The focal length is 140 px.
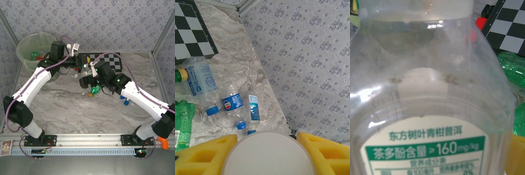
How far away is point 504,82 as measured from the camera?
1.111 feet

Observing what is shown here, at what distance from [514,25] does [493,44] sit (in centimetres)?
7.0

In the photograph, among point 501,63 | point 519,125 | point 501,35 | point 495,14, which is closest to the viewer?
point 519,125

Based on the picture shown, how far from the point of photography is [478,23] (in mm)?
387

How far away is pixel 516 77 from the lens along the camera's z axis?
302 millimetres

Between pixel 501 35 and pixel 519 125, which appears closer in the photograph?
pixel 519 125

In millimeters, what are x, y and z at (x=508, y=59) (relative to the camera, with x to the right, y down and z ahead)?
(148, -60, 310)

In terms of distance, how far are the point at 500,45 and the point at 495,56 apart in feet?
0.10

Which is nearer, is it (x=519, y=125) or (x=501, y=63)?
(x=519, y=125)

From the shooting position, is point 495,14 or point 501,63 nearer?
point 501,63

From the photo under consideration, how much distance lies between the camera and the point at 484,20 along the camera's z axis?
386mm

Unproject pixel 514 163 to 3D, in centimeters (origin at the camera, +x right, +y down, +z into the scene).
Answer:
(4.3, 4.2, 8.2)

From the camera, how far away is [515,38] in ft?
1.11

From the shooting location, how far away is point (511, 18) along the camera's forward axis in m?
0.36

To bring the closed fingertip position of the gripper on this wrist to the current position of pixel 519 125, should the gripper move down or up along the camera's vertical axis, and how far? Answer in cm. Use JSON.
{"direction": "down", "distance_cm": 3.2}

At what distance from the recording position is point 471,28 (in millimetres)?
417

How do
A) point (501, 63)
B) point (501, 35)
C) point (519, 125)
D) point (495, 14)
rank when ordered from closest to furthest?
point (519, 125) < point (501, 63) < point (501, 35) < point (495, 14)

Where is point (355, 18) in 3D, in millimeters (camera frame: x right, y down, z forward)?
(-172, -147, 287)

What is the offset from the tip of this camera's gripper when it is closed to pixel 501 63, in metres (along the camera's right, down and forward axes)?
(0.142, -0.088, 0.222)

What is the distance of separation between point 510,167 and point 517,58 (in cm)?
27.4

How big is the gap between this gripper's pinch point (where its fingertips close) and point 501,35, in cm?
34.1

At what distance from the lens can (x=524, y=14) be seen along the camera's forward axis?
1.166ft

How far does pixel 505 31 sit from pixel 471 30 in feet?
0.32

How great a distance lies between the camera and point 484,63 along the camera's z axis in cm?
36.3

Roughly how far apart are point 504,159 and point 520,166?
15 mm
